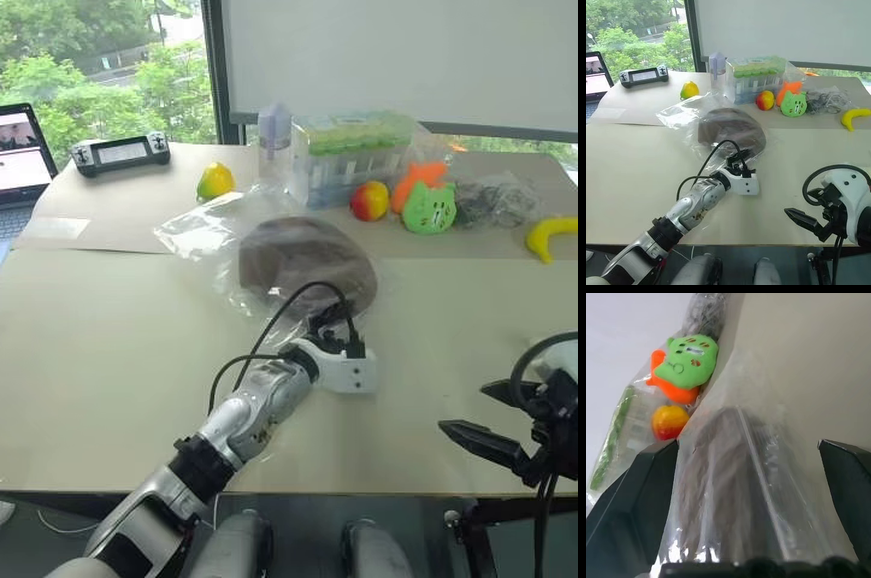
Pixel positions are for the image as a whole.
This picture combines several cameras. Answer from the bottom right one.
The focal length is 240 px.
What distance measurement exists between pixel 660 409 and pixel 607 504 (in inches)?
12.75

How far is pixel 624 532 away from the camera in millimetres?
63

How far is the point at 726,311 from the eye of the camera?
1.261 feet

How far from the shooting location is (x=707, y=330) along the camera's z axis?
1.250ft

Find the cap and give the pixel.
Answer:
(718, 489)

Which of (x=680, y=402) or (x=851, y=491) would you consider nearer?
(x=851, y=491)

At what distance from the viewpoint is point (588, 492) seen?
1.183ft

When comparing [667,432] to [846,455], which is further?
[667,432]

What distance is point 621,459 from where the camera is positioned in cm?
37.8

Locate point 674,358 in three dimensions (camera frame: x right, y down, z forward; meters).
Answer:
(-0.081, -0.115, 0.348)

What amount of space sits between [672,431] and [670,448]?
27.7 centimetres

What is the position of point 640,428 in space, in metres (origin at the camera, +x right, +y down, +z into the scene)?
(-0.153, -0.012, 0.406)

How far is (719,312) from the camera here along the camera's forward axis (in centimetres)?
38.0

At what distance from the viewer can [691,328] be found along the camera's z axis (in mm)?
409

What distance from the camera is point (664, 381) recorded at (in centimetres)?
37.5

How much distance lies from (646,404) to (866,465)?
40.5cm

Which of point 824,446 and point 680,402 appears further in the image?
point 680,402

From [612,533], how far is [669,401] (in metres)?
0.378
